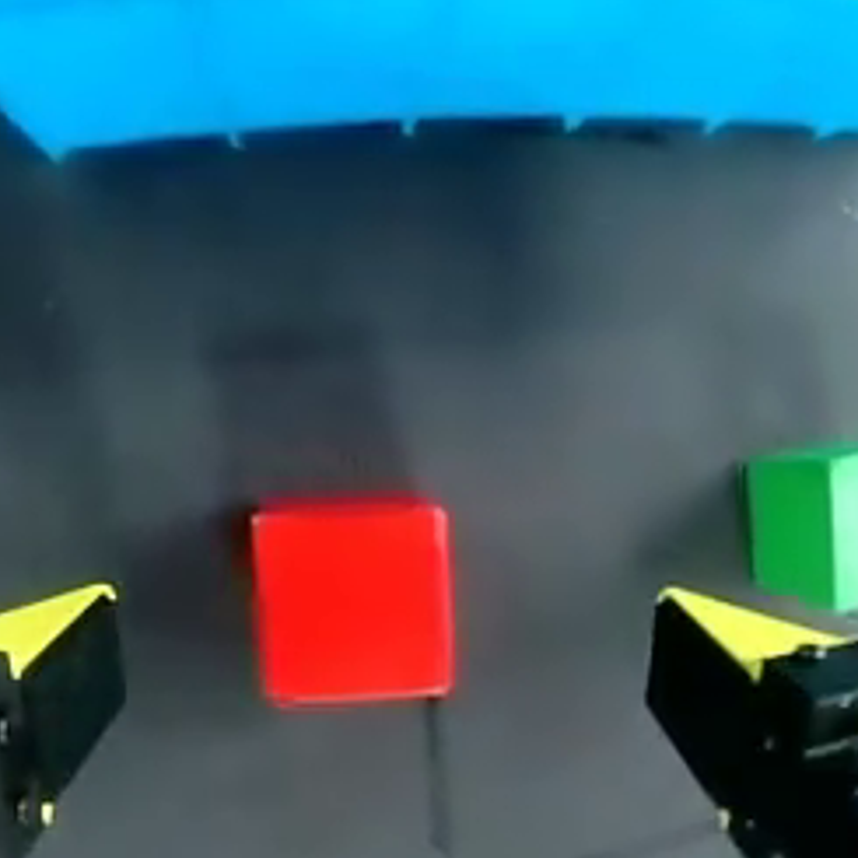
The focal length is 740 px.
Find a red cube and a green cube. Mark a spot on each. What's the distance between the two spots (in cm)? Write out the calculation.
Red cube: pixel (355, 576), depth ≈ 10.4 cm
Green cube: pixel (845, 509), depth ≈ 11.3 cm
Difference across the image ≈ 8.9 cm
Depth difference = 11.3 - 10.4 = 0.9 cm
Distance = √(difference across the image² + depth difference²) = √(8.9² + 0.9²) = 8.9 cm
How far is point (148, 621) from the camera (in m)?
0.128
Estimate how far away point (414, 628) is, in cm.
10.4
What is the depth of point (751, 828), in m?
0.060
